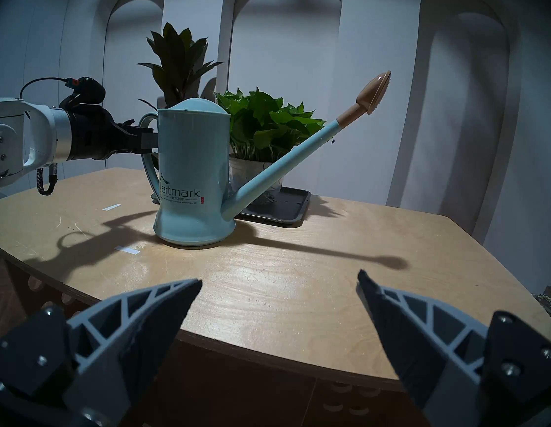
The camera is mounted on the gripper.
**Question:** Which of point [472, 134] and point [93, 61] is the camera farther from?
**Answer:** Point [93, 61].

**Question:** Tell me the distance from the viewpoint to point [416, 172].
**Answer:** 5.8 feet.

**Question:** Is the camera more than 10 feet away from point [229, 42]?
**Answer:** Nope.

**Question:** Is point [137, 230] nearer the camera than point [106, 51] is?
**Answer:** Yep.

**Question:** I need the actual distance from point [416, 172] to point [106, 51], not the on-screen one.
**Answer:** 9.8 feet.

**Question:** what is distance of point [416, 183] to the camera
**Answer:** 5.9 feet.

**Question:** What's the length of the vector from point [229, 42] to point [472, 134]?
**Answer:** 6.6 feet.

